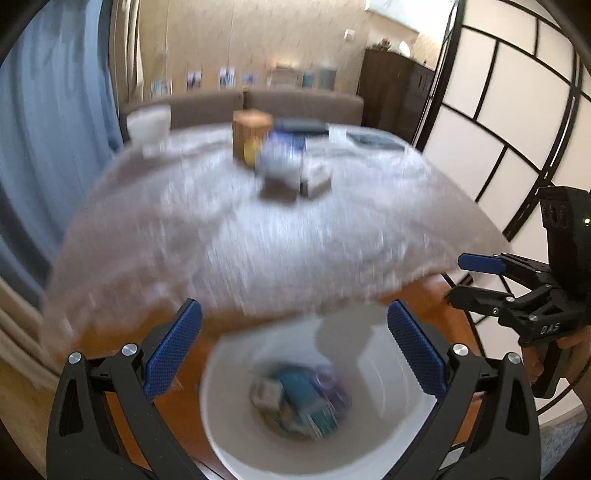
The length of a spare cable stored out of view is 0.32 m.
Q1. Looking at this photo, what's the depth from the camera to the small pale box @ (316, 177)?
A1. Estimated at 276 millimeters.

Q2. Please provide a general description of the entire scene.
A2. A gripper with blue pads reaches over a white container holding several small items, in front of a table draped in a shiny, translucent covering. Various objects rest on the table, and a second gripping device is held by a hand at the right. A blue curtain, a sofa and a dark cabinet are visible in the surroundings.

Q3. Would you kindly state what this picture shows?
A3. The picture shows a gripper with two blue-padded jaws above a white container, beside a covered table in an indoor room.

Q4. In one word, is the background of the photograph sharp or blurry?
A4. Blurry

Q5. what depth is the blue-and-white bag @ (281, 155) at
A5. About 252 millimeters.

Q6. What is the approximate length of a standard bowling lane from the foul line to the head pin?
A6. A standard bowling lane measures approximately 18.3 metres from the foul line to the head pin.

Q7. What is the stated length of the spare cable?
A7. 0.32 m

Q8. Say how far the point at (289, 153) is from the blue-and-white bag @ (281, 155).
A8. approx 10 millimeters

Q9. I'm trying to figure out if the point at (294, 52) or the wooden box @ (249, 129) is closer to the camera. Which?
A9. The wooden box @ (249, 129) is nearer the lens.

